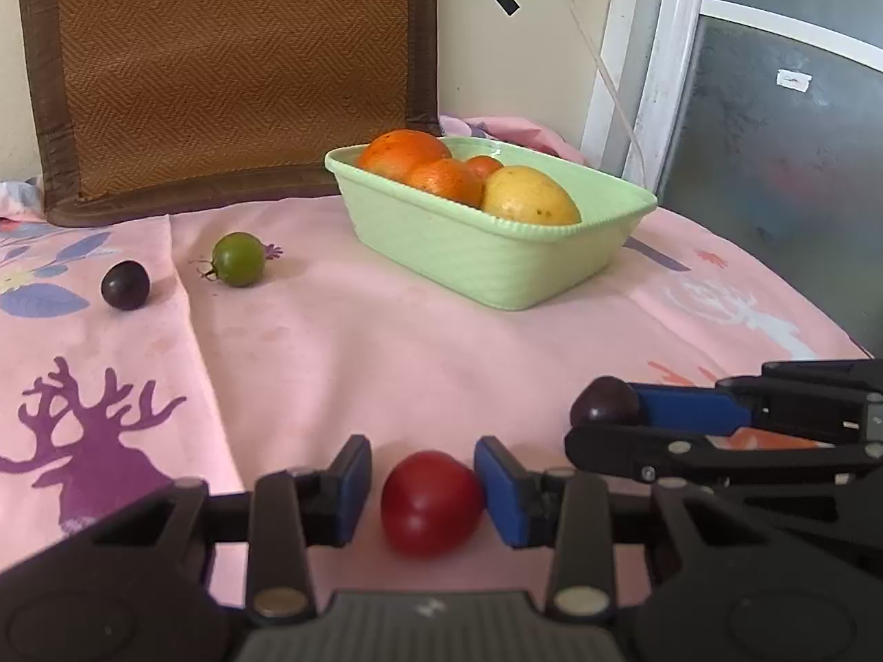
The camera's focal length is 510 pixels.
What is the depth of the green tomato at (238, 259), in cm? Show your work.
Actual size ≈ 2.9 cm
Opposite edges: (235, 288), (241, 232)
Size in pixels = √((241 - 235)² + (288 - 232)²) = 56 px
Depth = focal length · actual size / size in pixels = 510 · 2.9 / 56 = 26.4 cm
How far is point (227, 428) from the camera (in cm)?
16.9
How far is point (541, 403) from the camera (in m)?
0.206
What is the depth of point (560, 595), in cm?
6.1
